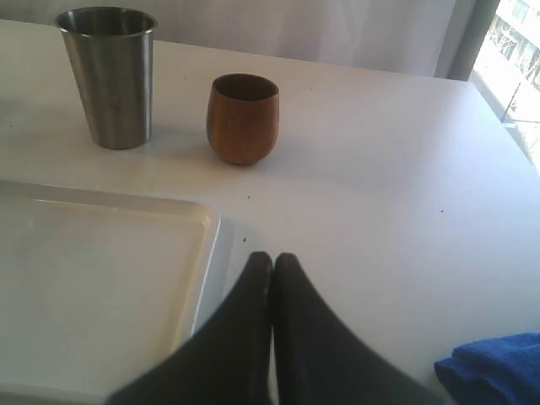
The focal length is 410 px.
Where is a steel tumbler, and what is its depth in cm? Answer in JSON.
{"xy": [107, 76], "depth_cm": 38.2}
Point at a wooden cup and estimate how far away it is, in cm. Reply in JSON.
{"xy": [243, 118], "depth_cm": 39.5}
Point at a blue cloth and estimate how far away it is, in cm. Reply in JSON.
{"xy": [494, 371], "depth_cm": 23.9}
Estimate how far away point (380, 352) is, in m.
0.275
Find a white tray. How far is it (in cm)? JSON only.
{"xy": [207, 220], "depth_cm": 36.1}
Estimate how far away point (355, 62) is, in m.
0.760
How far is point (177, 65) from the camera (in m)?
0.662
